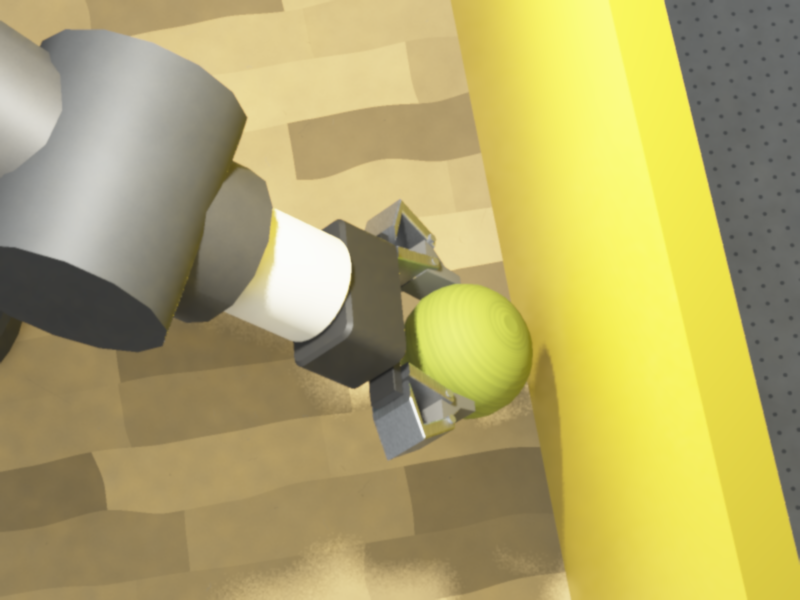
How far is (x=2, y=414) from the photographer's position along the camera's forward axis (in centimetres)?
139.8

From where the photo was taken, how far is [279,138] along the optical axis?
1.47 meters

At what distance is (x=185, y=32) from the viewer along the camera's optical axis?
149.7 centimetres

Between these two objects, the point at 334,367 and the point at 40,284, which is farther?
the point at 334,367

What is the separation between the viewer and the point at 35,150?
3.399 ft

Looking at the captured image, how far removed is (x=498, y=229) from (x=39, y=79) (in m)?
0.45

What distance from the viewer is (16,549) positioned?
1.36m

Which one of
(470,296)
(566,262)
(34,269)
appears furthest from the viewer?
(470,296)

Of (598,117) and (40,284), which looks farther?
(40,284)

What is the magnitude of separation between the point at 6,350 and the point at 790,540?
28.44 inches

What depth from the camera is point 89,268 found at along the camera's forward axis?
1014 millimetres

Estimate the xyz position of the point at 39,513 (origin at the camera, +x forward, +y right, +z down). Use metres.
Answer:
(1.373, -0.212, 0.126)

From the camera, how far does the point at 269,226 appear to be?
1094 mm

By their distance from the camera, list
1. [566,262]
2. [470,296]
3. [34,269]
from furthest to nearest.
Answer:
[470,296] → [566,262] → [34,269]

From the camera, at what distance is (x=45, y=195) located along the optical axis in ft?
3.35

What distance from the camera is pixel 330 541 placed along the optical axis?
1364mm

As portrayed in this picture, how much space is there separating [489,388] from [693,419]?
1.212 feet

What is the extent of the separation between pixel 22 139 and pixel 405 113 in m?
0.47

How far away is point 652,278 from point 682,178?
0.155ft

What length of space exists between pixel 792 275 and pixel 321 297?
1.05 meters

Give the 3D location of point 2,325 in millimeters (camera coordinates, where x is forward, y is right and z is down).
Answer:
(1385, -236, 15)

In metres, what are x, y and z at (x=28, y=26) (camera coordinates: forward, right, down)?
(1.500, -0.239, -0.176)
